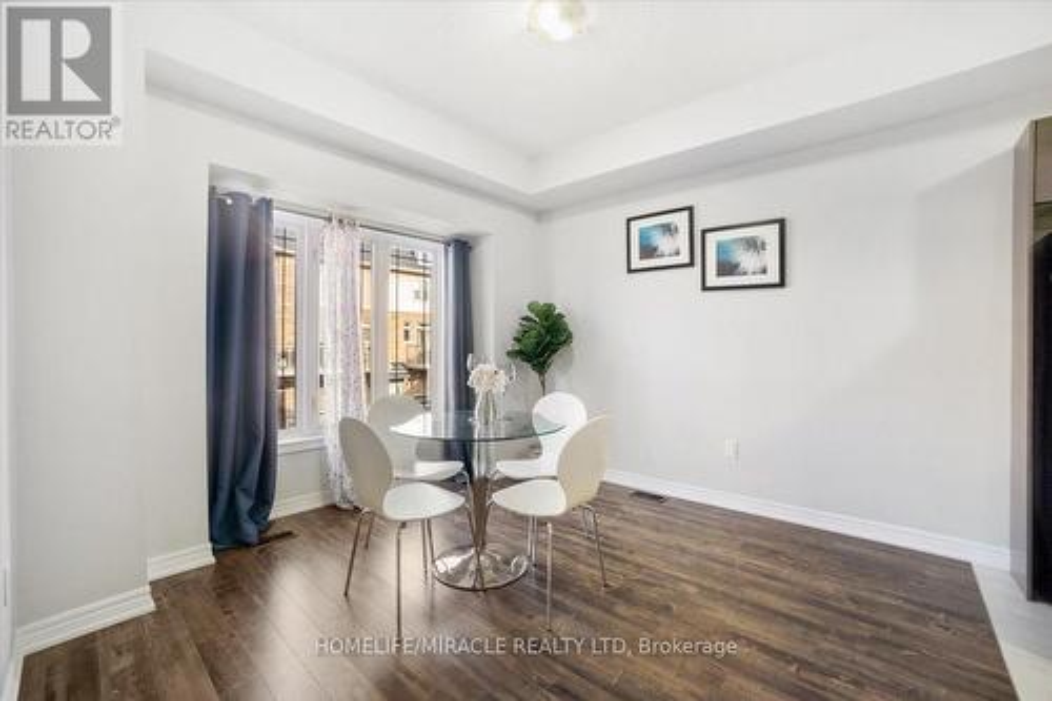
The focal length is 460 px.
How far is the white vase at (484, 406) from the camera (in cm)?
257.3
